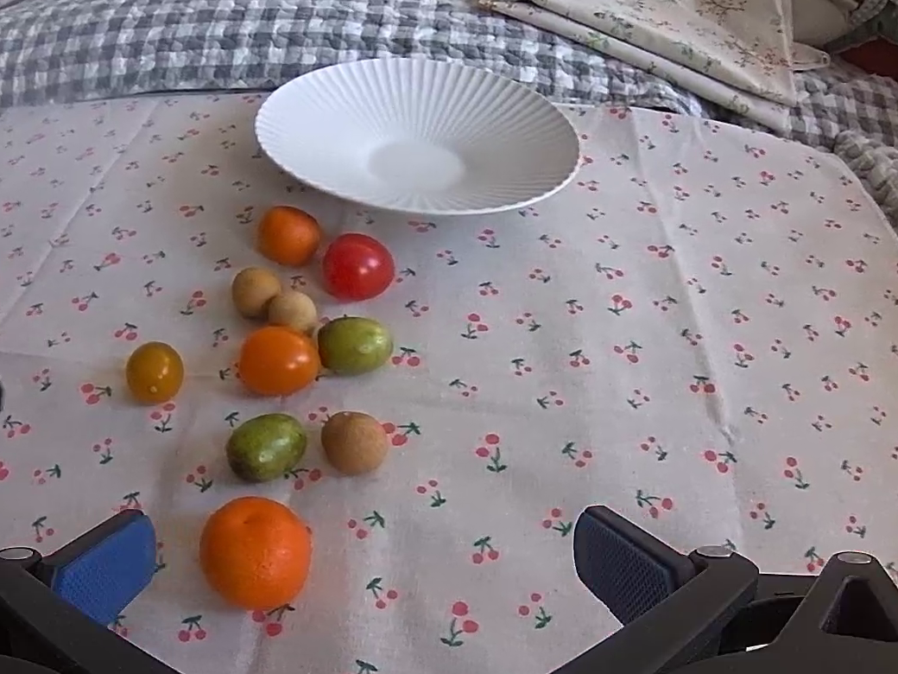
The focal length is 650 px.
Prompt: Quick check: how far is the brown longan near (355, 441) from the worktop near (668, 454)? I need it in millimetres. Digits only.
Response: 147

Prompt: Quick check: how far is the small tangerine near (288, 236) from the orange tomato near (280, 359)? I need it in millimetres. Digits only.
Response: 89

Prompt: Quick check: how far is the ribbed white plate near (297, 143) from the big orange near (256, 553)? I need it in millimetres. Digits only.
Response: 282

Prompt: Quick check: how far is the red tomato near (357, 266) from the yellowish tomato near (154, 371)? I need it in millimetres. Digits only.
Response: 118

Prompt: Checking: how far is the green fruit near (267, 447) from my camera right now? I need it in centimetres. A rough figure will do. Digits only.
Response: 26

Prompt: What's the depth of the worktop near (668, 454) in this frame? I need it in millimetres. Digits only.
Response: 276

